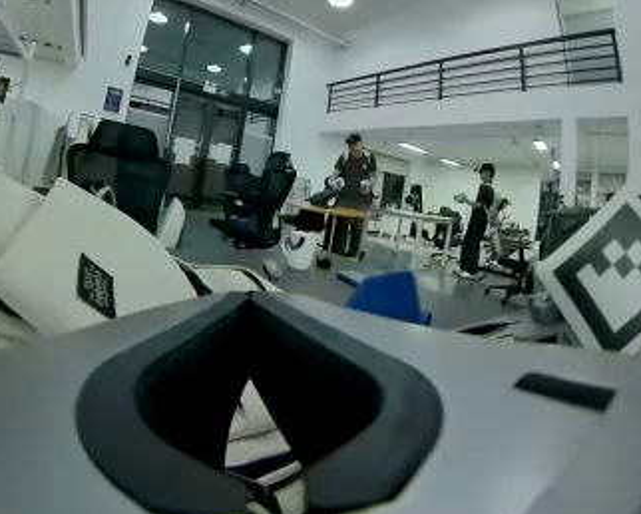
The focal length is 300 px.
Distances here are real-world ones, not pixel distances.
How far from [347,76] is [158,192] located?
6.60 m

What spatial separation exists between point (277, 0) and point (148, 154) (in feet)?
21.37

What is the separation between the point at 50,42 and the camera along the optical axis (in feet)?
8.40

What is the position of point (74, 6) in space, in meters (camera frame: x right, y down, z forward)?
(-2.399, -2.340, 1.604)

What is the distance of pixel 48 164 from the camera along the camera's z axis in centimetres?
351.9

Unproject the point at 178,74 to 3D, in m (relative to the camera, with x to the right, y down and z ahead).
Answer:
(-2.734, -3.479, 4.662)

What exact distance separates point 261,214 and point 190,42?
489.8 centimetres

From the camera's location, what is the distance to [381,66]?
5.78m

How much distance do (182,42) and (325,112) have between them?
12.382 feet

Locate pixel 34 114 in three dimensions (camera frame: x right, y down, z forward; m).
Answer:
(-4.524, -1.944, 3.038)

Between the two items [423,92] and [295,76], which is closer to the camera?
[423,92]

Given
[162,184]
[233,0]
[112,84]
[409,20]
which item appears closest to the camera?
[162,184]

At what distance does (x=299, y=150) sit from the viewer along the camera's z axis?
6.62m

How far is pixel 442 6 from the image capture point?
4744 mm

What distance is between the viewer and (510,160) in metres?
6.25

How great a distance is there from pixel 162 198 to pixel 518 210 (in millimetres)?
6853

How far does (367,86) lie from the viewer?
238.36 inches

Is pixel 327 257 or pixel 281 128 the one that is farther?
pixel 281 128

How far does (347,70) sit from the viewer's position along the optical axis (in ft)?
21.01

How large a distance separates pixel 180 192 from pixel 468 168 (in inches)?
252.64

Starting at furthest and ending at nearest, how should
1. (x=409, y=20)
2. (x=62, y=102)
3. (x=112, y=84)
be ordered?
(x=409, y=20)
(x=112, y=84)
(x=62, y=102)

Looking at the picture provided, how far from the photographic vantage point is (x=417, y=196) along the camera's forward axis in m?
7.21

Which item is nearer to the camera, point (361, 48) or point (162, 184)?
point (162, 184)
